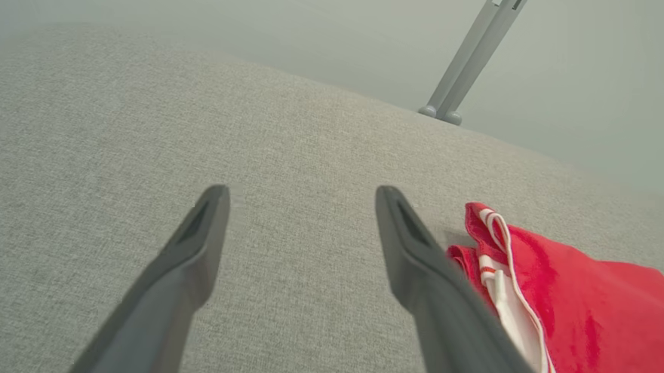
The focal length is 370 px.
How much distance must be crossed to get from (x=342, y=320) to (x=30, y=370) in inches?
6.15

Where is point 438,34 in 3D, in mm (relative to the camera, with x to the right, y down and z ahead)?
(197, -285, 704)

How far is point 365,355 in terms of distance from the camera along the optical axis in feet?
0.687

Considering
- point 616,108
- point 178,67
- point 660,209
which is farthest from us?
point 616,108

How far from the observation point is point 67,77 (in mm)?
292

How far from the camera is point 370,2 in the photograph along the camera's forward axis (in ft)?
2.157

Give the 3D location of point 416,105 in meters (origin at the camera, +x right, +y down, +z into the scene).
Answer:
(0.178, -0.173, 0.808)

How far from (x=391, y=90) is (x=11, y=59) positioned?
0.645m

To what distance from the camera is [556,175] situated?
0.443m

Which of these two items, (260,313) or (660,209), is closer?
(260,313)

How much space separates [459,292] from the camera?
0.079 metres

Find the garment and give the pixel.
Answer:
(601, 340)

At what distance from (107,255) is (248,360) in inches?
3.83

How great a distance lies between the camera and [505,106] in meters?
0.801

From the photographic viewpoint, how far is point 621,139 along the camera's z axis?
33.58 inches

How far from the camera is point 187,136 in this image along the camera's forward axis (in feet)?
0.925

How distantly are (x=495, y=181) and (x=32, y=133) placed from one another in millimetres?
401

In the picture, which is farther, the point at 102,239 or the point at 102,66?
the point at 102,66
